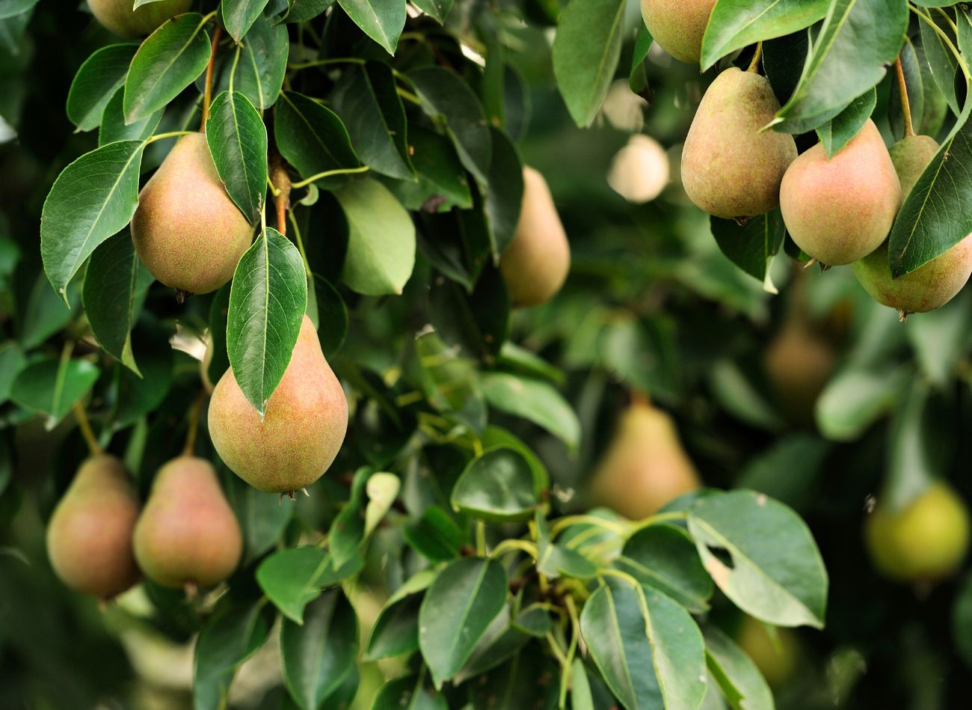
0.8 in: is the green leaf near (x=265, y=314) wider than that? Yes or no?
Yes.

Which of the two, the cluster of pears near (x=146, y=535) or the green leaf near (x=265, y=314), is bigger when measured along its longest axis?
I think the cluster of pears.

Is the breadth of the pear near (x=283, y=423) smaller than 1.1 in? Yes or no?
No.

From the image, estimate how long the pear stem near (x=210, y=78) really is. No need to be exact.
around 2 in

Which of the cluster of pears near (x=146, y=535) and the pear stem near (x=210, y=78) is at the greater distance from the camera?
The cluster of pears, by depth.

